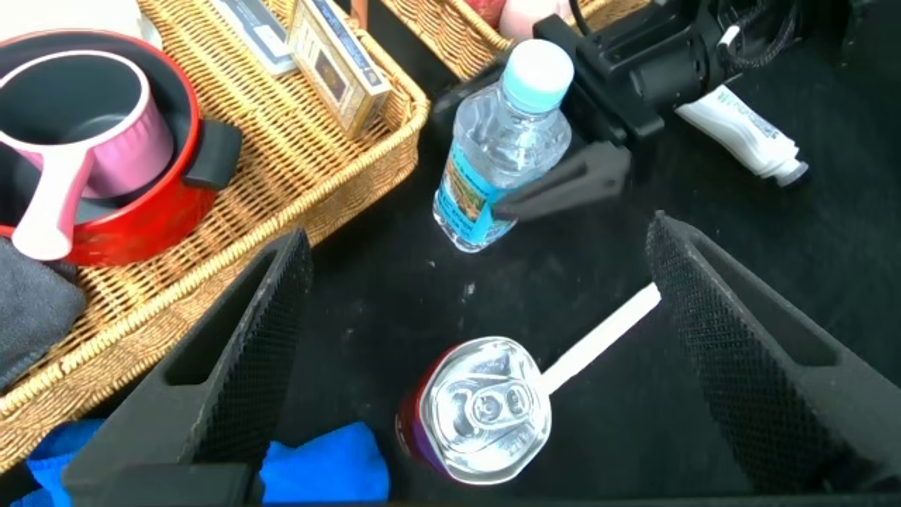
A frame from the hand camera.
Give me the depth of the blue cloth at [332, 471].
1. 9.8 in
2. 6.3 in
1.
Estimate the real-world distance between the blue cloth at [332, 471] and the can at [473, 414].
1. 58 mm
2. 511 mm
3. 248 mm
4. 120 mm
4.
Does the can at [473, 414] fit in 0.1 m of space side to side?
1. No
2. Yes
2.
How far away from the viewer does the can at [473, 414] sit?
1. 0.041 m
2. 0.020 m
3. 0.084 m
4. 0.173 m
4.
